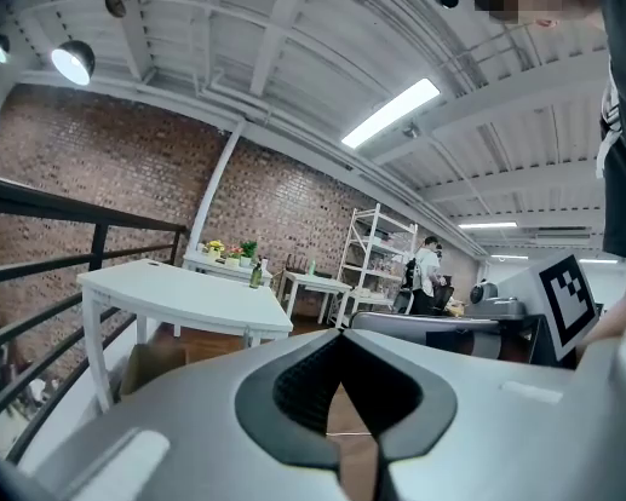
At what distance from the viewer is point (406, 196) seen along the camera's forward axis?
114.15 inches

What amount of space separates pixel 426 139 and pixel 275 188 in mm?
1930

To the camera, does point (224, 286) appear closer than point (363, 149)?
Yes

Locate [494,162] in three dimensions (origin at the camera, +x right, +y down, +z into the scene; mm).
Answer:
(2467, -1224, 1635)

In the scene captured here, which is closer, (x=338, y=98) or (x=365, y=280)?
(x=338, y=98)

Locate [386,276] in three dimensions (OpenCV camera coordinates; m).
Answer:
(1.048, 0.380, 2.458)

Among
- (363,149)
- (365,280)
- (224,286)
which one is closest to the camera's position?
(224,286)

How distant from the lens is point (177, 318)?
20.01 inches

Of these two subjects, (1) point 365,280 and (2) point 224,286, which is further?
(1) point 365,280

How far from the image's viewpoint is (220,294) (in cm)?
76.5

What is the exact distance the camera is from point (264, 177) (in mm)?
2283

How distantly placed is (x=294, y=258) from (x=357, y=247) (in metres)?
1.064

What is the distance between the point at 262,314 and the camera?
2.230 feet

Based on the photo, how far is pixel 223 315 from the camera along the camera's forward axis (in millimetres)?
565

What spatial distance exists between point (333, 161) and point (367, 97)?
1.136 m

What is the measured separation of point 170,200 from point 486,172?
4.324 metres

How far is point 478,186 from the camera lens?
81.43 inches

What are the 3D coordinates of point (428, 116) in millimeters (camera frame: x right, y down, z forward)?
(1206, -1466, 1460)

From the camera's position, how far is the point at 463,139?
1.579 meters

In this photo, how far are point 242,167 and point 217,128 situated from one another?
2.082ft

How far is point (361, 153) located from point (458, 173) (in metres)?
1.630

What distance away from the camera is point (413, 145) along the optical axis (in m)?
1.751

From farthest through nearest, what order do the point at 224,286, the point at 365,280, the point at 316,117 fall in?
the point at 365,280 > the point at 316,117 > the point at 224,286
